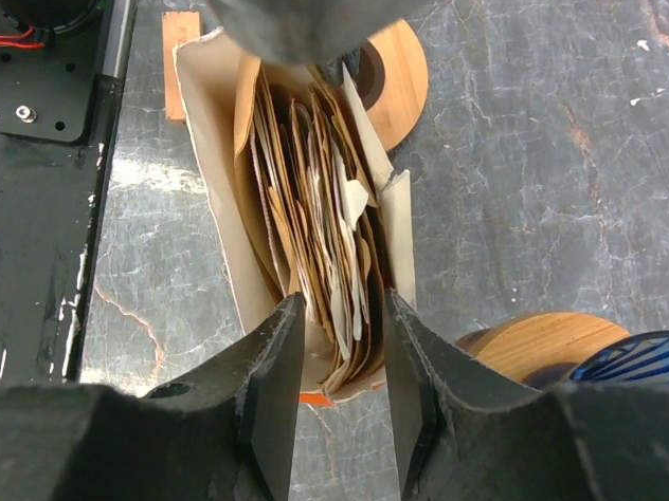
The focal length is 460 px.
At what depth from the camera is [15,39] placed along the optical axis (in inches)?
11.96

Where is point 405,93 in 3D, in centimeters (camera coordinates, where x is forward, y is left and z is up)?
(30.6, -4.8, 10.6)

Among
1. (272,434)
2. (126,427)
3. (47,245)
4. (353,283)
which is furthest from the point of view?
(47,245)

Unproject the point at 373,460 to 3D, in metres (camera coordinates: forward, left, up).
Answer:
(0.312, -0.027, -0.144)

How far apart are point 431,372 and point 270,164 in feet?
0.395

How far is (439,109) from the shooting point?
13.14 inches

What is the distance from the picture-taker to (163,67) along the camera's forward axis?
32.0 centimetres

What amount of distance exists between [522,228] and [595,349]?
0.166 meters

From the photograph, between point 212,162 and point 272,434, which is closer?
point 272,434

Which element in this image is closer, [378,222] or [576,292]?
[378,222]

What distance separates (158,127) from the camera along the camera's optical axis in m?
0.317

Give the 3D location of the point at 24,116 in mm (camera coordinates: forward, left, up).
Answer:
(297, 198, 86)

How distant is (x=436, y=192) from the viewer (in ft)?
1.079

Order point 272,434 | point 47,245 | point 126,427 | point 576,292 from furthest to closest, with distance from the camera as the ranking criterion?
point 576,292 → point 47,245 → point 272,434 → point 126,427

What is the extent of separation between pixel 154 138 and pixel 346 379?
226 mm

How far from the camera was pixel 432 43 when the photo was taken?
33.7 cm

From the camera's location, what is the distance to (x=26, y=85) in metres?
0.302

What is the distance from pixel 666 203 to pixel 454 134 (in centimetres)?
17.5

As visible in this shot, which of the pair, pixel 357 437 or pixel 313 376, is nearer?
pixel 313 376

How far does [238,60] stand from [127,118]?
16.8 centimetres

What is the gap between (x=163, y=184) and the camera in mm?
314

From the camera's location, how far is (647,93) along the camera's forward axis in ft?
1.143

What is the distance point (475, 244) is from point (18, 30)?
341 millimetres
